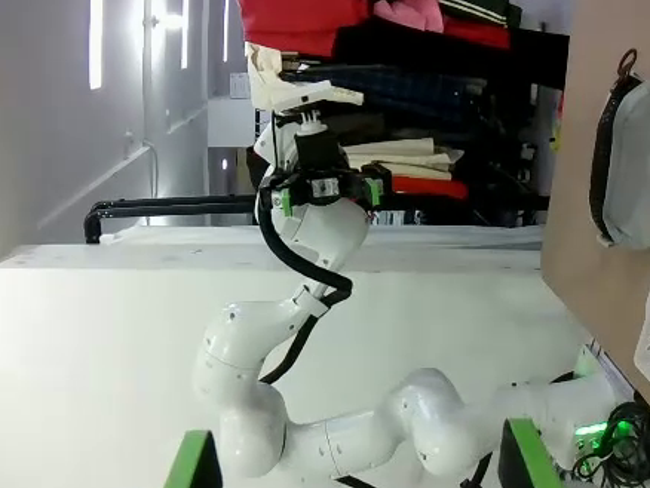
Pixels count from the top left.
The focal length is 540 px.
Has point x=282, y=51 got more than 3 metres of space between it and the camera?
No
how far apart point x=523, y=436 and point x=282, y=51
Give it in m.
I'd say 1.83 metres.
Which of point x=5, y=226 or point x=89, y=18 is the shorter distance from the camera?
Point x=5, y=226 is closest.
Find the distance between point x=523, y=436 and the camera. Give it in m.
Roughly 0.13 metres.
What's the distance from my viewpoint to point x=330, y=386 in m?
I'd estimate 2.08 metres.
Using depth, how far is point x=621, y=270 from point x=451, y=230 in m?
I'd say 1.73 metres.
What is the true 3D distance from point x=5, y=226 to point x=89, y=18 in m?
approx 1.54 metres
Range to point x=621, y=270 in m?
Roughly 0.68 metres from the viewpoint.
